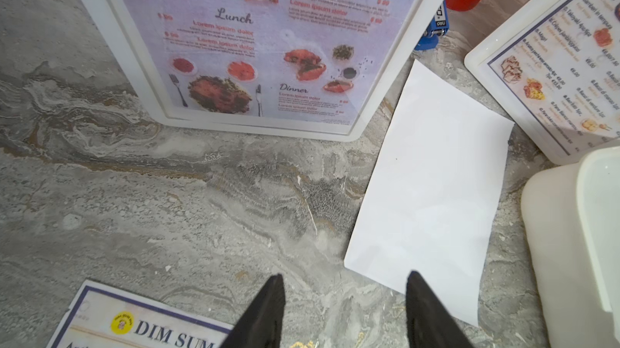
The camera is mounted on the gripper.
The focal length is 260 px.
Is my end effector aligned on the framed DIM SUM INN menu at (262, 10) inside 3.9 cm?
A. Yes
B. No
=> B
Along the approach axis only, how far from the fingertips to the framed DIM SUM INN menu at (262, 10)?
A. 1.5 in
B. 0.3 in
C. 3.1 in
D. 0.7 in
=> C
